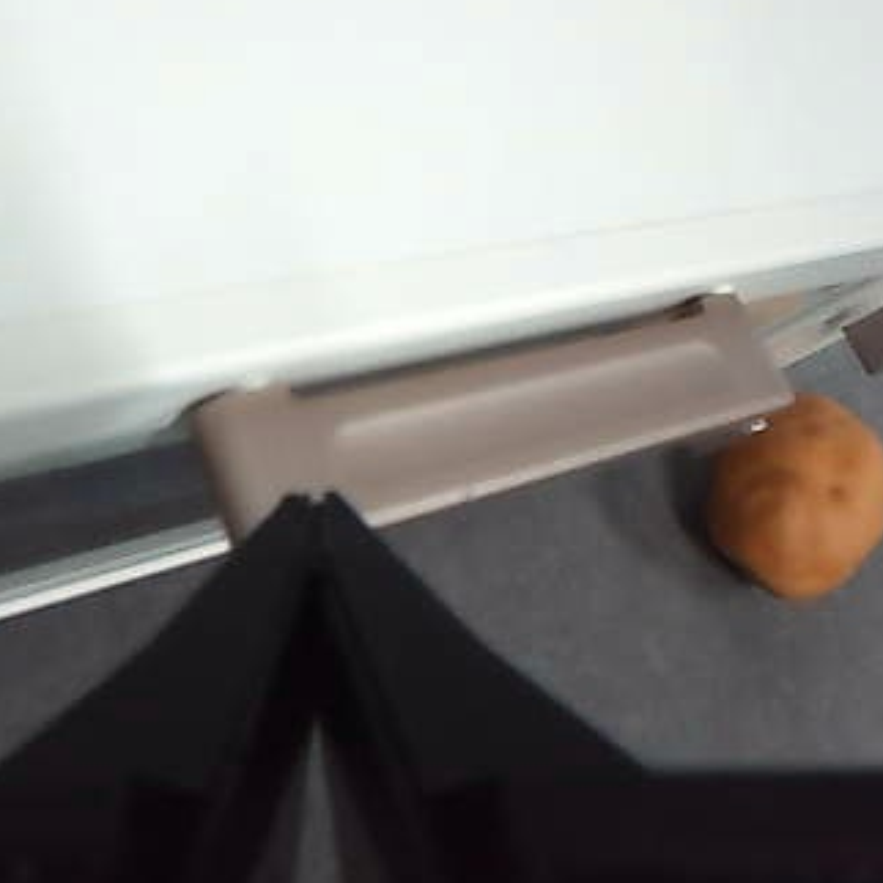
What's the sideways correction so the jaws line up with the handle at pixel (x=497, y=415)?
32 mm right.

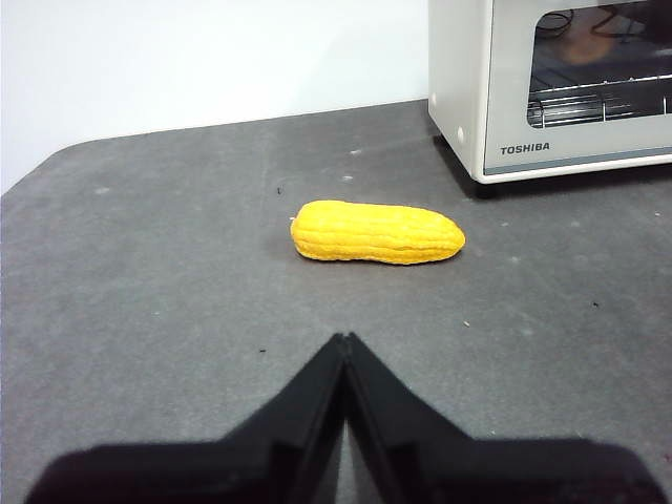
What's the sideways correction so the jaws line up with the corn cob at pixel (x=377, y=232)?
24 mm right.

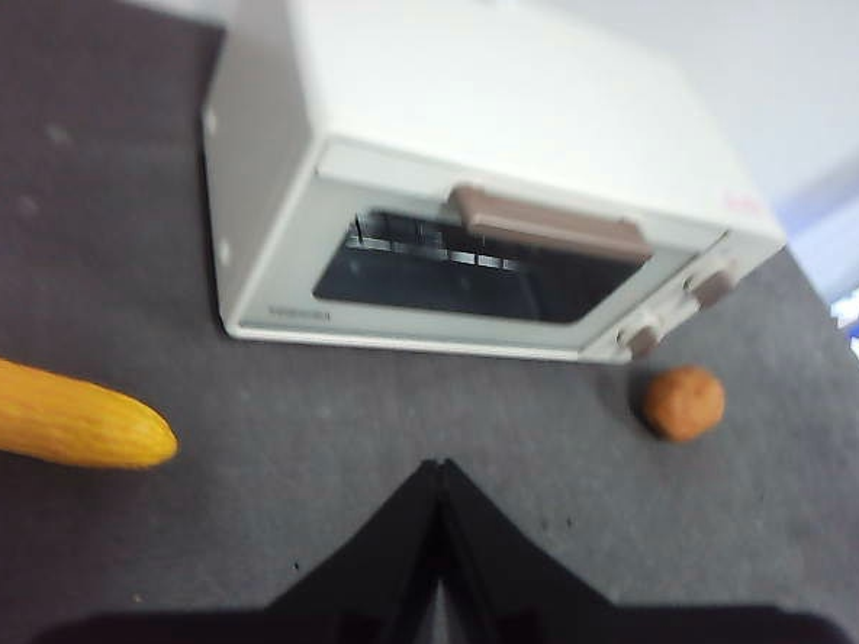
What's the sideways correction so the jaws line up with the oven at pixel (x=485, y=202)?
24 mm right.

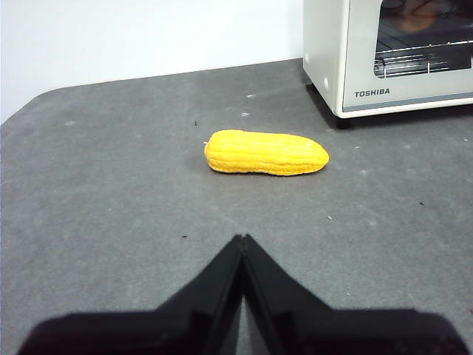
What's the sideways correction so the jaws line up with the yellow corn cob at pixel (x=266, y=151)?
25 mm right.

